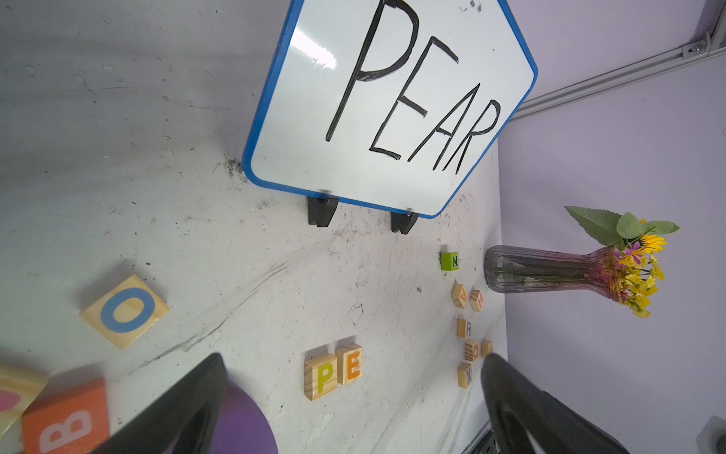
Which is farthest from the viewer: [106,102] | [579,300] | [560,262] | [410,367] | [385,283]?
[579,300]

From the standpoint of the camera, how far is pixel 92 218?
0.504 ft

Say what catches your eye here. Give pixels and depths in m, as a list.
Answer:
- vase (551, 269): 0.514 m

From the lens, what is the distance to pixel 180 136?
0.19 meters

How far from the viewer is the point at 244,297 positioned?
21.2cm

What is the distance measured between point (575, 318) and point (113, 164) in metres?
0.88

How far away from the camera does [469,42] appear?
0.748 ft

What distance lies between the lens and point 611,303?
23.20 inches

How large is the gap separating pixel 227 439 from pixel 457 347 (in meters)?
0.41

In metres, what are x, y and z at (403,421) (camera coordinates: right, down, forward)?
(0.063, 0.251, 0.346)

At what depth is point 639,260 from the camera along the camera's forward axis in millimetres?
427

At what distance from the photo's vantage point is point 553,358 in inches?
25.87

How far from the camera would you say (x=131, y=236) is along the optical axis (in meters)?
0.17

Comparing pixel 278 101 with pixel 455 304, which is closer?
pixel 278 101

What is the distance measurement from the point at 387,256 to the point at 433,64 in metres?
0.21

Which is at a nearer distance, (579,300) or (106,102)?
(106,102)

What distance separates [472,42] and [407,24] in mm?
79

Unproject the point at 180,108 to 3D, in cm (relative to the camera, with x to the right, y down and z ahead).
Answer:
(-13.1, -8.0, 18.9)
